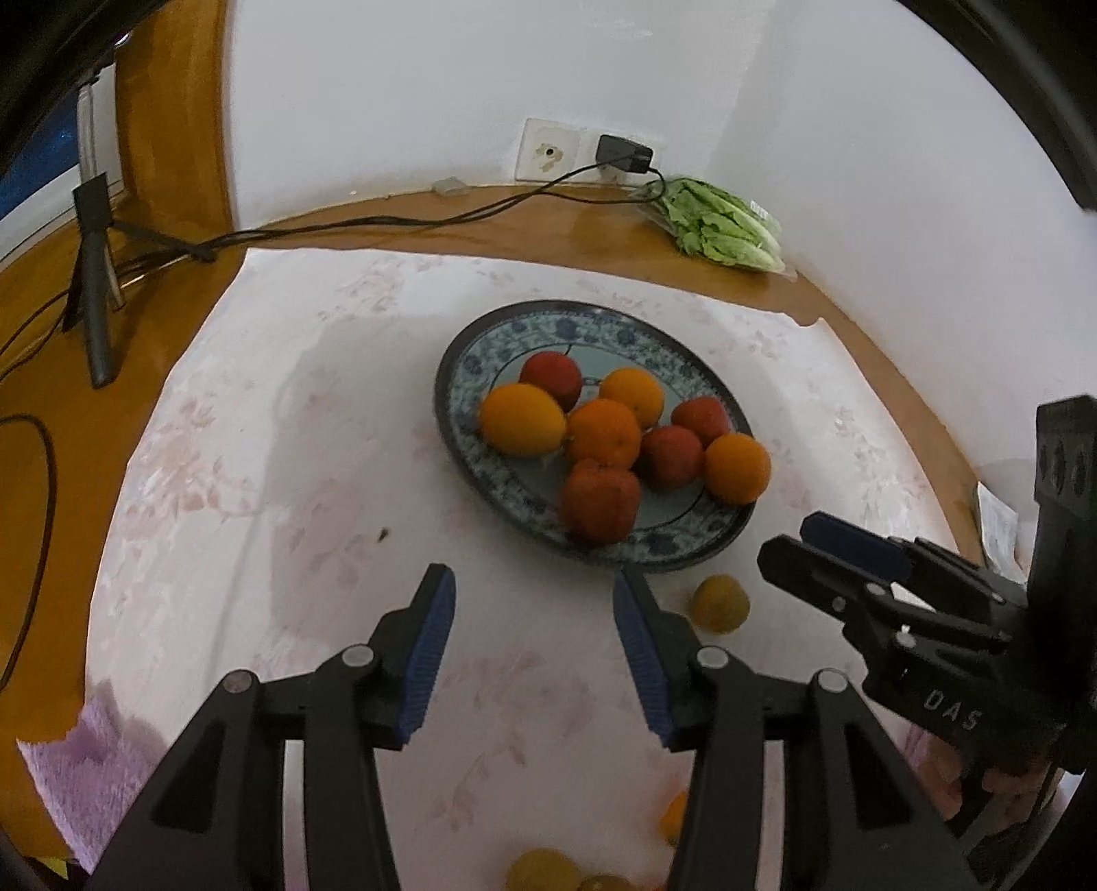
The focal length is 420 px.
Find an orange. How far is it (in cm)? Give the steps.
Location: (634, 388)
Edge pixels: (610, 373), (661, 412)
Size in the image = √((661 - 610)² + (412 - 373)²) = 64 px
True size ≈ 3.2 cm
Depth = focal length · true size / size in the image = 420 · 3.2 / 64 = 21.0 cm
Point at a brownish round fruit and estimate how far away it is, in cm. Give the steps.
Location: (554, 372)
Edge pixels: (529, 358), (580, 393)
Size in the image = √((580 - 529)² + (393 - 358)²) = 62 px
True size ≈ 3.0 cm
Depth = focal length · true size / size in the image = 420 · 3.0 / 62 = 20.3 cm
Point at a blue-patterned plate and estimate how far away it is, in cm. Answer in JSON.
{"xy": [683, 527], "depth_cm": 18.7}
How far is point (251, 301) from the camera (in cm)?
22.7
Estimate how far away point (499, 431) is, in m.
0.17
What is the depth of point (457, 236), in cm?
33.0
